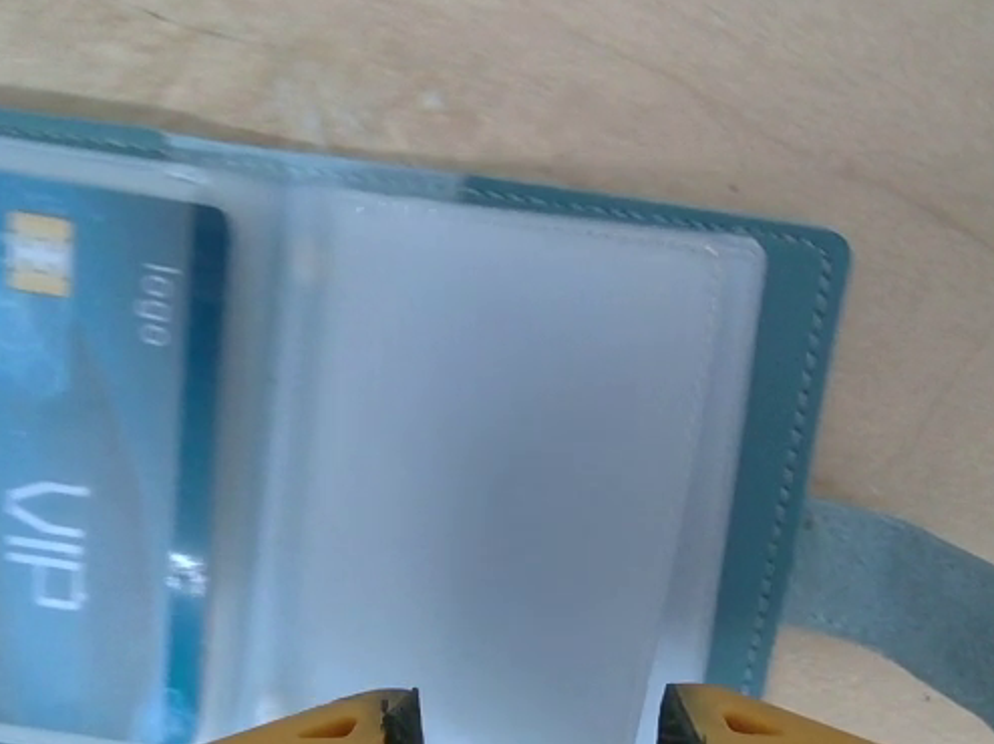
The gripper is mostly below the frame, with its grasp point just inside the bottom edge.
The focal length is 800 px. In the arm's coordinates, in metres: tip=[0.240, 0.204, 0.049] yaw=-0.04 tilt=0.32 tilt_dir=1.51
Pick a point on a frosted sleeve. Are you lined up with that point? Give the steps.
Frosted sleeve: at (504, 483)
Going straight down, the gripper lands at: (542, 617)
Gap right in the image: about -0.006 m
Gap up in the image: about 0.023 m
Image right, in the arm's axes = (cos(yaw), sin(yaw)) = (cos(-0.04), sin(-0.04)) = (0.999, -0.040)
Image up, in the arm's axes = (-sin(yaw), cos(yaw)) = (0.040, 0.999)
Move = gap right * image right + gap up * image up = -0.006 * (0.999, -0.040) + 0.023 * (0.040, 0.999) = (-0.005, 0.023) m
New position = tip + move = (0.240, 0.204) + (-0.005, 0.023) = (0.235, 0.227) m
Distance to move = sqrt((-0.005)^2 + 0.023^2) = 0.024 m
Lined up (within 0.02 m)? 0.024 >= 0.02, so no
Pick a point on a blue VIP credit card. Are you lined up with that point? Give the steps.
Blue VIP credit card: at (49, 423)
Going straight down, the gripper lands at: (542, 617)
Gap right in the image: about -0.074 m
Gap up in the image: about 0.032 m
Image right, in the arm's axes = (cos(yaw), sin(yaw)) = (cos(-0.04), sin(-0.04)) = (0.999, -0.040)
Image up, in the arm's axes = (-sin(yaw), cos(yaw)) = (0.040, 0.999)
Move = gap right * image right + gap up * image up = -0.074 * (0.999, -0.040) + 0.032 * (0.040, 0.999) = (-0.073, 0.035) m
New position = tip + move = (0.240, 0.204) + (-0.073, 0.035) = (0.167, 0.239) m
Distance to move = sqrt((-0.073)^2 + 0.035^2) = 0.081 m
Lined up (within 0.02 m)? 0.081 >= 0.02, so no
